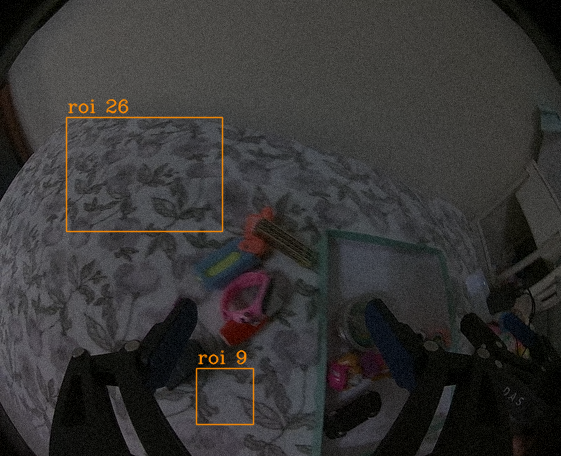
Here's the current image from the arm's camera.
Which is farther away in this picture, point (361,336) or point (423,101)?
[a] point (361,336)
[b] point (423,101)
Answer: b
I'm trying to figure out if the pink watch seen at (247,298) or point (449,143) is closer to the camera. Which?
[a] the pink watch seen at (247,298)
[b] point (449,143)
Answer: a
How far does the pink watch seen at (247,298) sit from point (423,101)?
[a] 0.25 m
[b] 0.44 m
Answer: b
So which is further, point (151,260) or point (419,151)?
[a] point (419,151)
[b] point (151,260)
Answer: a
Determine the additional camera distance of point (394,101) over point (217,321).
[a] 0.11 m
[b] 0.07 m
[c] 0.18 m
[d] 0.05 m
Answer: b
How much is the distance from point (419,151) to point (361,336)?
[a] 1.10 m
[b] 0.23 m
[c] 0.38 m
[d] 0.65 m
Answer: c
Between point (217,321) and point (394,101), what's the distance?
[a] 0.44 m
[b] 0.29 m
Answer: a
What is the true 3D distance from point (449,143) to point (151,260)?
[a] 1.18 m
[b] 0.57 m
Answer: b
